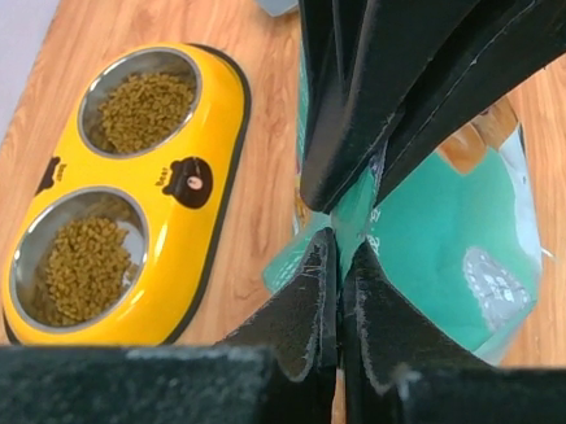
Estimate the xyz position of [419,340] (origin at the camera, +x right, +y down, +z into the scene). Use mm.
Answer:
(20, 18, 80)

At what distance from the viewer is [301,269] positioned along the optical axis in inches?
4.56

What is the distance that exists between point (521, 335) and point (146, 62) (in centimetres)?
47.2

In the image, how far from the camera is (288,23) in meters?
0.637

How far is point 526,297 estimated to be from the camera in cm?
23.0

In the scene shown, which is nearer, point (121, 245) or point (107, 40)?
point (121, 245)

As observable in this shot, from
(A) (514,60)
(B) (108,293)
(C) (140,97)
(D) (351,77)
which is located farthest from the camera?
(C) (140,97)

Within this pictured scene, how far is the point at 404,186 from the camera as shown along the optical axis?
19.9 cm

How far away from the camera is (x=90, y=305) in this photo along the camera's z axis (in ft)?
1.781

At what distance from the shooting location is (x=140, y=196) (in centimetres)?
53.8

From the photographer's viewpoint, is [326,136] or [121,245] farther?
[121,245]

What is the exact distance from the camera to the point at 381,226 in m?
0.186

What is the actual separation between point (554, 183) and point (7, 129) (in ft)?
2.020

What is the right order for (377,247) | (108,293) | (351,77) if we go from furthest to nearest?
(108,293)
(377,247)
(351,77)

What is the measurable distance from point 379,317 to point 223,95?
0.518 m

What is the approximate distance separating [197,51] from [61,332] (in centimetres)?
30.9

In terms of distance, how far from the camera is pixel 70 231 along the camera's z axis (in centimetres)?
57.5

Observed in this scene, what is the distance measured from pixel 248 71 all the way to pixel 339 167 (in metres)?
0.521

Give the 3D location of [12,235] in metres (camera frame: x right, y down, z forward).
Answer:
(-0.283, 0.023, 0.629)

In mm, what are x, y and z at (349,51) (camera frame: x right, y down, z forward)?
(15, -36, 121)

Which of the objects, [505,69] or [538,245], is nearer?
[505,69]

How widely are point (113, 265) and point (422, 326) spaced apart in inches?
19.85

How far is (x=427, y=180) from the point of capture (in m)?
0.208
